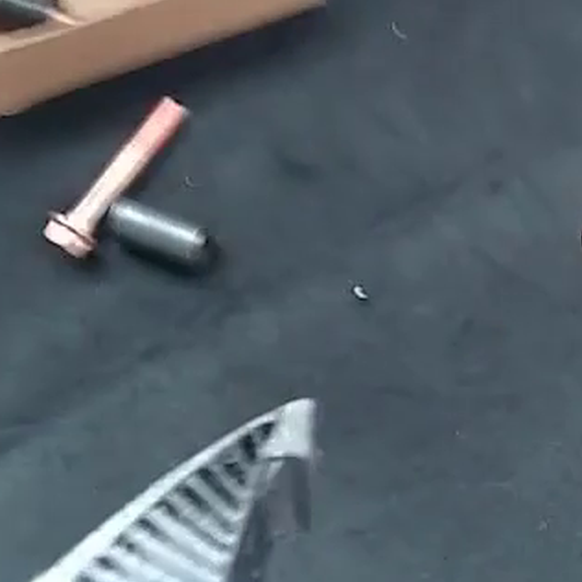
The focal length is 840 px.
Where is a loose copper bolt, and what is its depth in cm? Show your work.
Pixel: (118, 179)
Endpoints: (61, 246), (167, 98)
Apparent size = sqrt((167 - 61)^2 + (246 - 98)^2) = 182 px
True size ≈ 7.5 cm
Distance from the camera = focal length * true size / apparent size = 840 * 7.5 / 182 = 34.6 cm
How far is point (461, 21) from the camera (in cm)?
35.8
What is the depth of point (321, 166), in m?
0.340
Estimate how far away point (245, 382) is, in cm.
31.5
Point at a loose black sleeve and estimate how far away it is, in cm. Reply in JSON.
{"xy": [155, 234], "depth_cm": 32.6}
